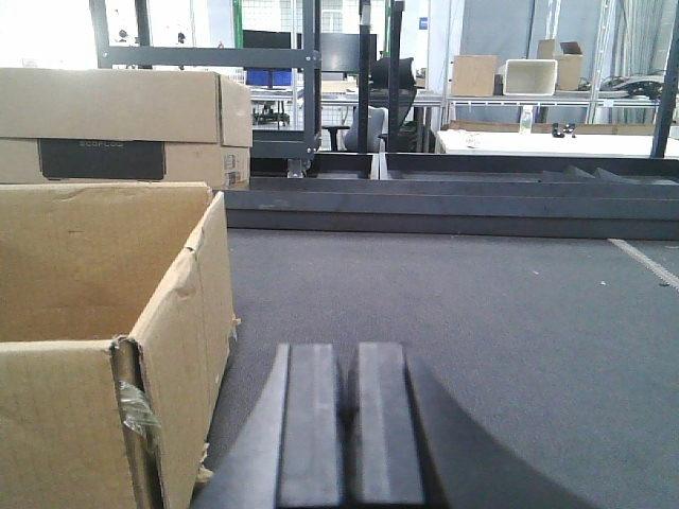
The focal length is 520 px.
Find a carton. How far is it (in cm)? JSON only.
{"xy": [100, 124], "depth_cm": 98.5}
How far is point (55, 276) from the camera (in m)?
0.564
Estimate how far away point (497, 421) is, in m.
0.504
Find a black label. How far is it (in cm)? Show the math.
Position in the image: (65, 158)
Endpoints: (40, 158), (163, 160)
Size in the image = sqrt((163 - 40)**2 + (160 - 158)**2) = 123 px
Actual size ~ 23.9 cm
Distance from the camera = focal length * actual size / size in the image = 520 * 23.9 / 123 = 101.0 cm
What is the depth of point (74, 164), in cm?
102.5
